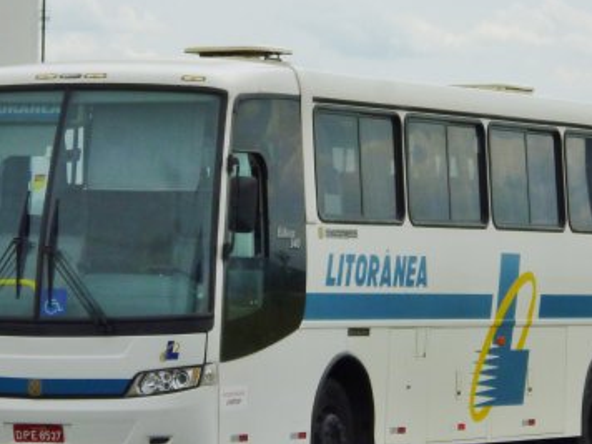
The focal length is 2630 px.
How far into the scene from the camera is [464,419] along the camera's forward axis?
22.5 m

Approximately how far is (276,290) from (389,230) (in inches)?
79.2

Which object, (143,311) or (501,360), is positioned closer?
(143,311)

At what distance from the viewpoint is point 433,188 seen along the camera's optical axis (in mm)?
21979

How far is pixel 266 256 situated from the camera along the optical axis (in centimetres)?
1941

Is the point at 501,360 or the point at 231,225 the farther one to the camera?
the point at 501,360

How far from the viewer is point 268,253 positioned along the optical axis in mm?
19424

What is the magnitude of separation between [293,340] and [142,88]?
2.20 metres

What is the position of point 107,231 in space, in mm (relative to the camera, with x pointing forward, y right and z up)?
(18818, -1351, -71)

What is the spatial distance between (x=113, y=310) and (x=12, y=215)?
1090 mm

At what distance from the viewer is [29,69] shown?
19.8 meters

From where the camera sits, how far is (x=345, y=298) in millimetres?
20470

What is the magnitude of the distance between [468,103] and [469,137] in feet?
0.96

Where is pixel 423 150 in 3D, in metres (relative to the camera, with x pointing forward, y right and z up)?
(21.88, 1.06, 0.60)

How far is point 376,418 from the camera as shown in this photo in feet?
68.9

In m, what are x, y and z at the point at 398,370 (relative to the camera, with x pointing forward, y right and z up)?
(21.39, 0.83, -1.20)

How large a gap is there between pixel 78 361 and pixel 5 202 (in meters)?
1.38

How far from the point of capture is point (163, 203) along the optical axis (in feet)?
62.0

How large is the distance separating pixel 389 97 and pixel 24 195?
376 cm

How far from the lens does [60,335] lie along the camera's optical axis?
18.7 meters
